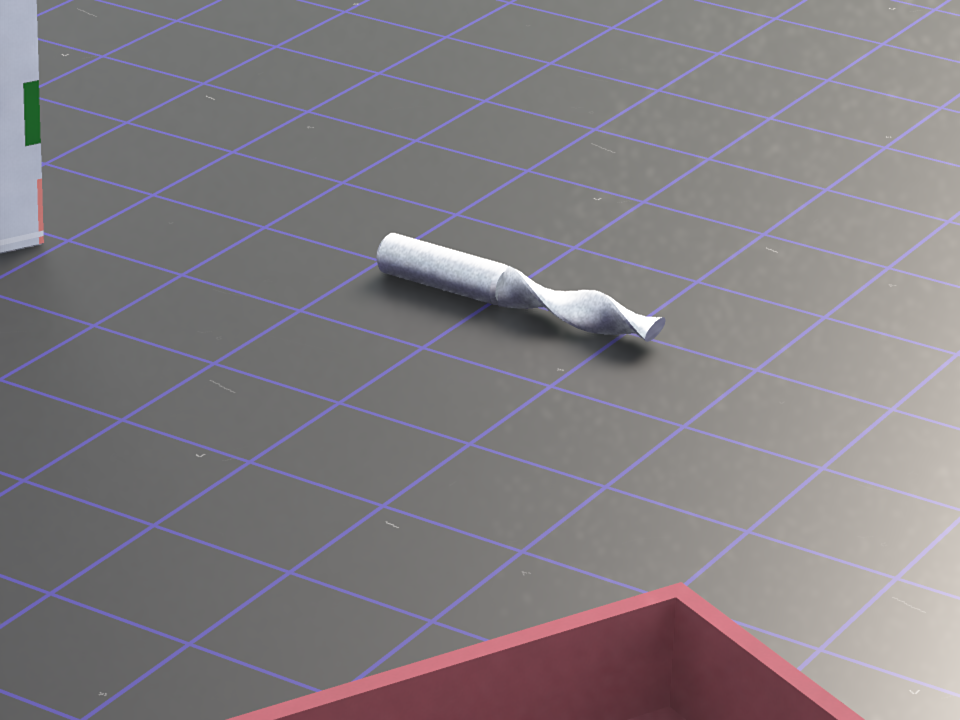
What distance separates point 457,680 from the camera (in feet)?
2.512

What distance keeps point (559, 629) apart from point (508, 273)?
0.779 feet

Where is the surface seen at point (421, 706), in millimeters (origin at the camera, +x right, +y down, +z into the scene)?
(-13, 76, 763)

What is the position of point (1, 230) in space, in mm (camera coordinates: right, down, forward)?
(-141, -38, 1024)

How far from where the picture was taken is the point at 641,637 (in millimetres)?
792

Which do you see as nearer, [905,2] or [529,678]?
[529,678]

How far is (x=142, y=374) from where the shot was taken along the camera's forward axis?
0.959 metres

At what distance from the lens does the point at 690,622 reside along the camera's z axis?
0.790 metres

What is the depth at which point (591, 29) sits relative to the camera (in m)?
1.209

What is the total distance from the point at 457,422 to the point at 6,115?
0.569 ft

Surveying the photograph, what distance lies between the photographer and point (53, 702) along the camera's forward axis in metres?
0.805

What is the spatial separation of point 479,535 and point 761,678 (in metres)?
0.131

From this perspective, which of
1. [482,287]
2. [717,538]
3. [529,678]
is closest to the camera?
[529,678]

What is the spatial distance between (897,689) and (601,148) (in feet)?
1.089

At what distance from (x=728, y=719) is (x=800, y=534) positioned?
112mm

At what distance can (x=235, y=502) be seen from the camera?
89.4 centimetres

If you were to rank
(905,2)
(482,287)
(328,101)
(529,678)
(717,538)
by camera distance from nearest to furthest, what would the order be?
1. (529,678)
2. (717,538)
3. (482,287)
4. (328,101)
5. (905,2)

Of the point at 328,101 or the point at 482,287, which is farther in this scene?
the point at 328,101

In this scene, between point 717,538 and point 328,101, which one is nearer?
point 717,538

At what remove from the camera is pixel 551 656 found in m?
0.779

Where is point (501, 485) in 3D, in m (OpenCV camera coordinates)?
(0.006, 0.033, 0.907)

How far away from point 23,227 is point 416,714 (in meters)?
0.313

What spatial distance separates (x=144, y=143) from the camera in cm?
110.6
